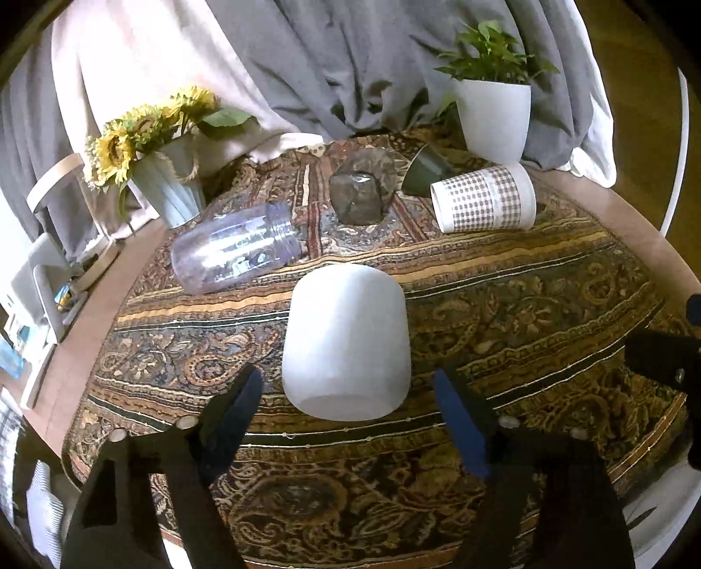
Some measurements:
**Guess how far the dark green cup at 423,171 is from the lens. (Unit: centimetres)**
Approximately 28.1 cm.

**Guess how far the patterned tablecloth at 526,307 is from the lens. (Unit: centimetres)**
Approximately 17.4 cm.

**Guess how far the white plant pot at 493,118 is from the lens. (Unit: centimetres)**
Approximately 31.5 cm.

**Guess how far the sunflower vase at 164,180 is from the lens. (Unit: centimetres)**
Approximately 37.2 cm.

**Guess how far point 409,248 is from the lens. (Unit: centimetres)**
Approximately 24.8 cm.

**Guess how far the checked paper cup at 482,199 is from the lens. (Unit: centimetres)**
Approximately 20.9 cm.

